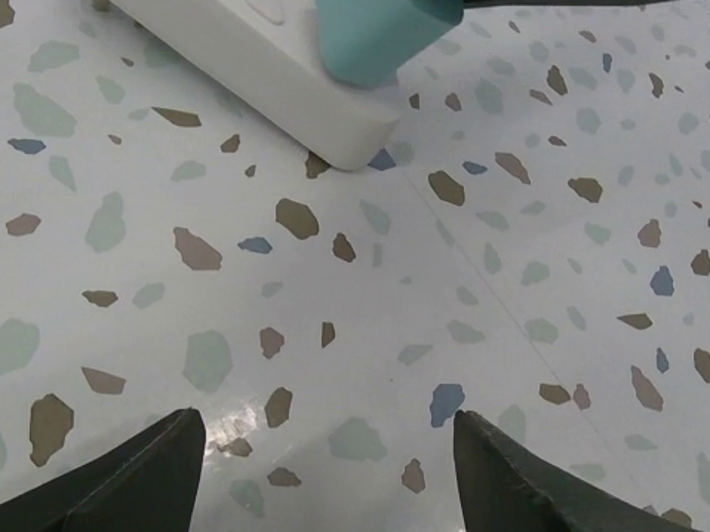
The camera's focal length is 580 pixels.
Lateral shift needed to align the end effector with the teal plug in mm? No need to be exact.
right 16

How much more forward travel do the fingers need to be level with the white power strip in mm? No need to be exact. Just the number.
126

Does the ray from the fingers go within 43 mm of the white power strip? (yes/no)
No.

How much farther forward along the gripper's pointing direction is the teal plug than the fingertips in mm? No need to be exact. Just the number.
105

